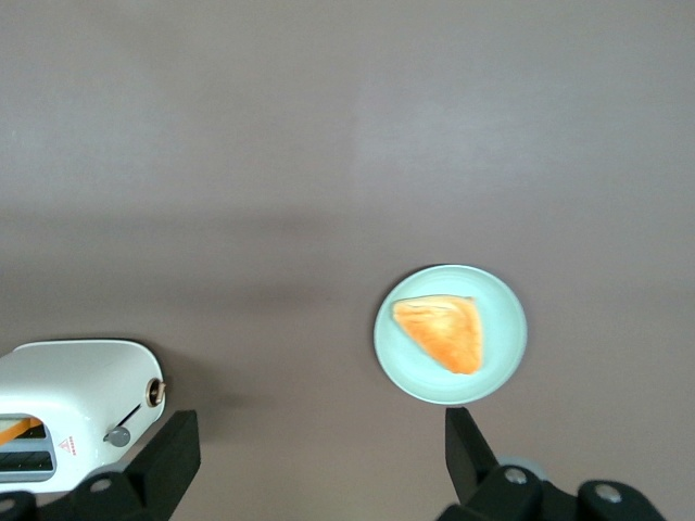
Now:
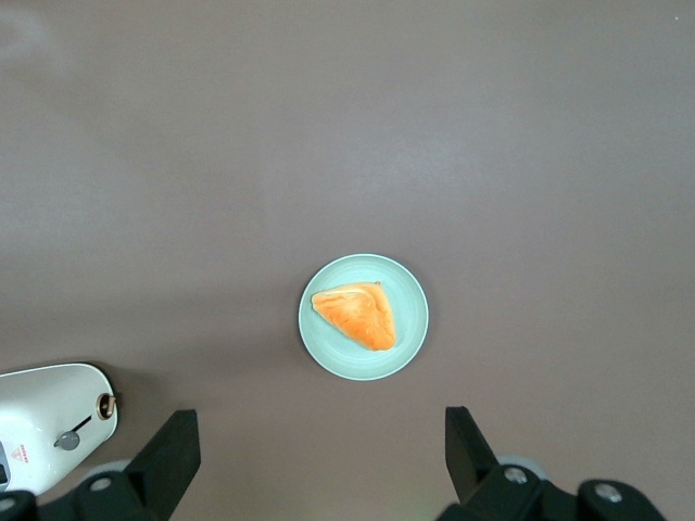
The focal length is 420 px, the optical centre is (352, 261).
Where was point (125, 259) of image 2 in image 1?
[188, 235]
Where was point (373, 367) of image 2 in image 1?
[448, 390]
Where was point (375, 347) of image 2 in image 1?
[456, 370]
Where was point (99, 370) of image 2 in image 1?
[149, 351]
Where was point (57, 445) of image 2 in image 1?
[106, 440]
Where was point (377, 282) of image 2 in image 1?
[469, 297]
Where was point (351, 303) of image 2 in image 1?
[440, 320]
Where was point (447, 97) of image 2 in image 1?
[593, 88]
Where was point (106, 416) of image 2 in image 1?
[155, 403]
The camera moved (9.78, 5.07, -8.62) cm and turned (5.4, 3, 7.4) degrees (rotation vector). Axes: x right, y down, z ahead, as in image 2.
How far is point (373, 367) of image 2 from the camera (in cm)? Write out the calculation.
In image 1: (448, 390)
Lens distortion: small
With the camera's turn undone = (448, 390) rotated by (-5.4, -3, -7.4) degrees = (447, 420)
Parallax in x = 447 - 373 = 74 px
Pixels from centre = 447 - 352 = 95 px
Depth = (focal length · move right - pixels from centre · move ahead) / parallax = (420 · 9.78 - 95 · (-8.62)) / 74 = (4107.6 - (-818.9)) / 74 = 4926.5 / 74 = 66.6 cm
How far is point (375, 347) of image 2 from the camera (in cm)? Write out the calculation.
In image 1: (456, 370)
Lens distortion: small
With the camera's turn undone = (456, 370) rotated by (-5.4, -3, -7.4) degrees = (451, 398)
Parallax in x = 451 - 375 = 76 px
Pixels from centre = 451 - 352 = 99 px
Depth = (focal length · move right - pixels from centre · move ahead) / parallax = (420 · 9.78 - 99 · (-8.62)) / 76 = (4107.6 - (-853.38)) / 76 = 4960.98 / 76 = 65.3 cm
